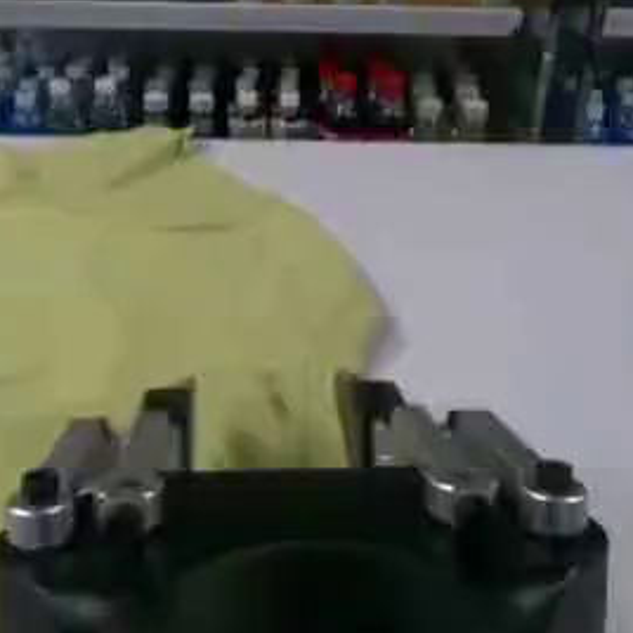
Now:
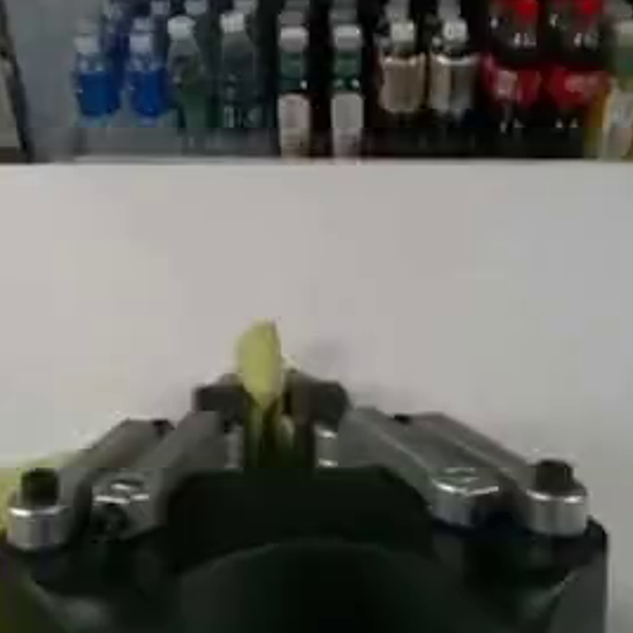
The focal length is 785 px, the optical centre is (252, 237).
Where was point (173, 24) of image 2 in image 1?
[54, 85]
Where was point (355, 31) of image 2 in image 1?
[208, 97]
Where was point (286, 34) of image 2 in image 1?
[150, 97]
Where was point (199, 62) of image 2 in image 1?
[74, 117]
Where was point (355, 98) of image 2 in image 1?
hidden
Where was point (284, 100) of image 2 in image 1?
hidden
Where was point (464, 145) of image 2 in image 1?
hidden
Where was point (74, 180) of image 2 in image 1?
out of view
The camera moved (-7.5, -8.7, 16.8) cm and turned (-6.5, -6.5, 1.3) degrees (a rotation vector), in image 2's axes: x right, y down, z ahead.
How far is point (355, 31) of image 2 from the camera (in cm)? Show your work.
Match in image 1: (208, 97)
Lens distortion: small
With the camera's turn undone = (208, 97) rotated by (6.5, 6.5, -1.3) degrees = (293, 3)
Parallax in x = 293 − 355 = -62 px
Pixels from centre = 293 − 252 = 41 px
Depth = (focal length × move right − pixels from centre × move ahead) / parallax = (785 × (-7.5) − 41 × 16.8) / (-62) = (-5887.5 − 688.8) / (-62) = -6576.3 / (-62) = 106.1 cm
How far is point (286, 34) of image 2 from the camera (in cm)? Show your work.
Match in image 1: (150, 97)
Lens distortion: small
With the camera's turn undone = (150, 97) rotated by (6.5, 6.5, -1.3) degrees = (234, 6)
Parallax in x = 234 − 286 = -52 px
Pixels from centre = 234 − 252 = -18 px
Depth = (focal length × move right − pixels from centre × move ahead) / parallax = (785 × (-7.5) − (-18) × 16.8) / (-52) = (-5887.5 − (-302.4)) / (-52) = -5585.1 / (-52) = 107.4 cm
